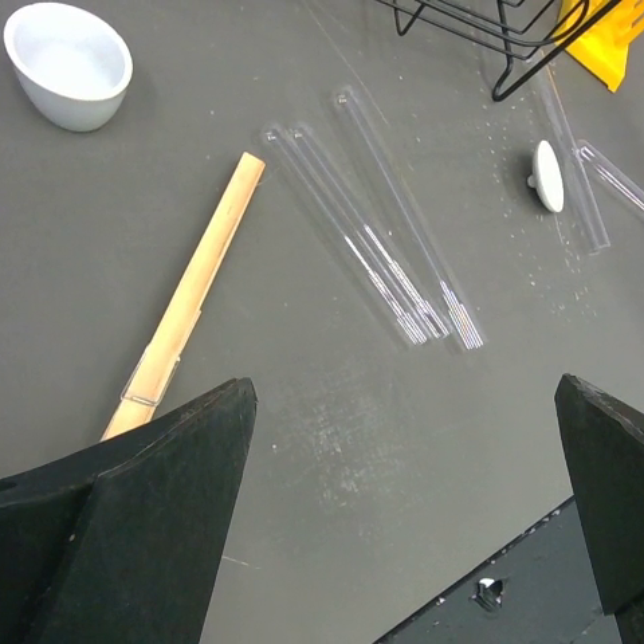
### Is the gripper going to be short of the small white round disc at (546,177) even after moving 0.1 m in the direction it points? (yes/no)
Yes

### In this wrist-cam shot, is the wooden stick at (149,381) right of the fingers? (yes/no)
No

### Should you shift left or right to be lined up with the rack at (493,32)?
right

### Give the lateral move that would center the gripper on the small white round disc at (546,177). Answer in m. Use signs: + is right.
0.103

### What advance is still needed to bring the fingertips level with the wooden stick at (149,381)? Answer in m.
0.037

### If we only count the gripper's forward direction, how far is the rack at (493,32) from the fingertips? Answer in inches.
13.7

